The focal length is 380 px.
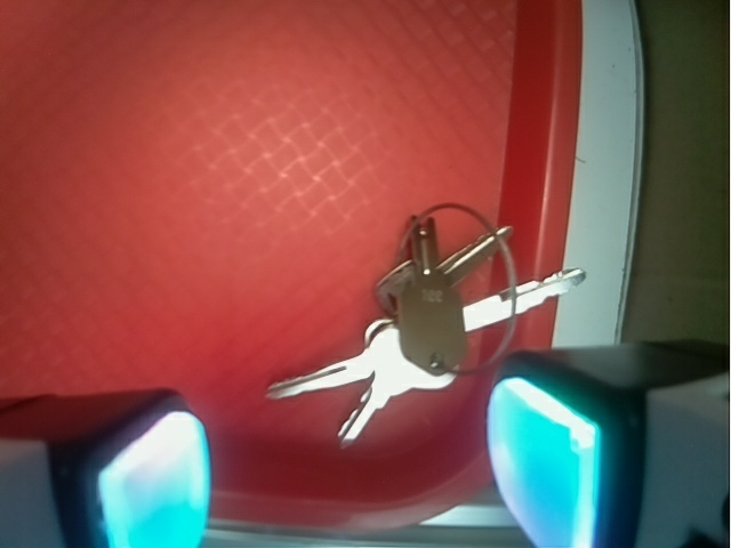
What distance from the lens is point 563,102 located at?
0.118 metres

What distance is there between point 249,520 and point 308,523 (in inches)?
0.75

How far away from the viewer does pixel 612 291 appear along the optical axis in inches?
5.93

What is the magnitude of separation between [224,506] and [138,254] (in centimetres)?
8.8

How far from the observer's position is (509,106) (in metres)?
0.135

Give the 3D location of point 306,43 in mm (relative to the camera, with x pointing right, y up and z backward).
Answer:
(-14, 82, -128)

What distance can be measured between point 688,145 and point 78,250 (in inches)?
8.78

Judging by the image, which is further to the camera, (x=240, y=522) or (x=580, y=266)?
(x=580, y=266)

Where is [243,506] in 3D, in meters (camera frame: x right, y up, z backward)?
(-0.033, -0.073, -0.117)

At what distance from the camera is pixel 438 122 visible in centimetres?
13.3

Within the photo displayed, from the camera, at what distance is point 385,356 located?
125mm

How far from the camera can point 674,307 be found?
130mm

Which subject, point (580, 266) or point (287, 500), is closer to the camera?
point (287, 500)

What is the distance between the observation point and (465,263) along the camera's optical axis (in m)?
0.129

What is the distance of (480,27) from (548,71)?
0.032 m

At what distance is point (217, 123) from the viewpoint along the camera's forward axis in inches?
5.00

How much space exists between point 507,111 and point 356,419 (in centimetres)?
12.5

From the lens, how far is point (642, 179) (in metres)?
0.147

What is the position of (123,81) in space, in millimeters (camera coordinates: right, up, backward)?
(-77, 68, -123)

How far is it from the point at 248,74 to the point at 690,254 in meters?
0.169
